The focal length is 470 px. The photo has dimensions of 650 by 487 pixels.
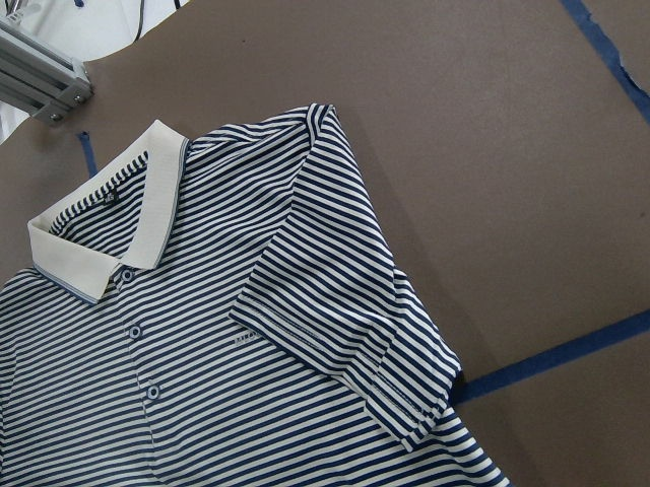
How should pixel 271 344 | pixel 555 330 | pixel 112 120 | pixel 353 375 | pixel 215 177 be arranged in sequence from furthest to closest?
pixel 112 120 > pixel 215 177 > pixel 271 344 > pixel 353 375 > pixel 555 330

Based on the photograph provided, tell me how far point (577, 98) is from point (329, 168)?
161mm

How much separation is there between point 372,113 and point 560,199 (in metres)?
0.141

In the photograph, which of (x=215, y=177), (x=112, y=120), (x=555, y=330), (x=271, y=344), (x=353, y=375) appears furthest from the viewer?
(x=112, y=120)

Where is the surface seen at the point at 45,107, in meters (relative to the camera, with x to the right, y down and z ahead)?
(-0.269, -0.129, 0.448)

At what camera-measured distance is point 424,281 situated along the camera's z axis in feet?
0.995

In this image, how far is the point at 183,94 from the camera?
1.369ft

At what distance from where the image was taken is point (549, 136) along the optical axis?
0.290m

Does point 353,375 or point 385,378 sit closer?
point 385,378

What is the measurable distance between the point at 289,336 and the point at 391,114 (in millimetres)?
173

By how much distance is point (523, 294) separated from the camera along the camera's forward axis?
278mm

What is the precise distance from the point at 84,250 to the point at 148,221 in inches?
2.89

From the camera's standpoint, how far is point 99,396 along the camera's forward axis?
38.3 centimetres

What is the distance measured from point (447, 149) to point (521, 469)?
19.8cm

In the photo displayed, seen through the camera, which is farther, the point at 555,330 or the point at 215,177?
the point at 215,177

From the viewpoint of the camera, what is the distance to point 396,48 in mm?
344

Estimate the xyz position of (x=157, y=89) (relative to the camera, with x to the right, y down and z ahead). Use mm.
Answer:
(-154, -140, 430)

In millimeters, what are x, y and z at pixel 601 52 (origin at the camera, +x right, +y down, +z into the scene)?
(169, -117, 288)

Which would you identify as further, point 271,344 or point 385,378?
point 271,344

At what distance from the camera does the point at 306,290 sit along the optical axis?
0.324m

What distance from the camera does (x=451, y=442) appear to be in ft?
0.855

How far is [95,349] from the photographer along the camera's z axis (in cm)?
39.5

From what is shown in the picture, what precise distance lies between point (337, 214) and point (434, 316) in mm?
92
